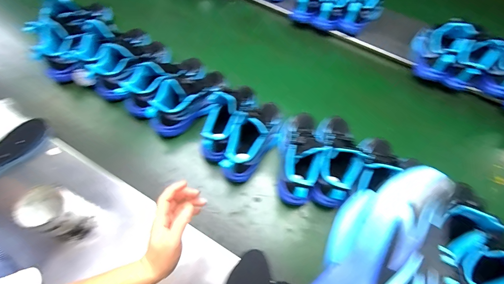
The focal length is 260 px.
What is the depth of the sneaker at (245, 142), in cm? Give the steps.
Edges: (269, 103), (233, 183)
Physical size parallel to the image plane ≈ 21.3 cm
Size in the image = √((269 - 233)² + (183 - 103)²) = 88 px
Depth = focal length · physical size / size in the image = 260 · 21.3 / 88 = 62.9 cm
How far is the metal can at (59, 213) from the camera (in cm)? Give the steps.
Edges: (17, 200), (97, 226)
Physical size parallel to the image plane ≈ 16.9 cm
Size in the image = √((97 - 17)² + (226 - 200)²) = 84 px
Depth = focal length · physical size / size in the image = 260 · 16.9 / 84 = 52.3 cm
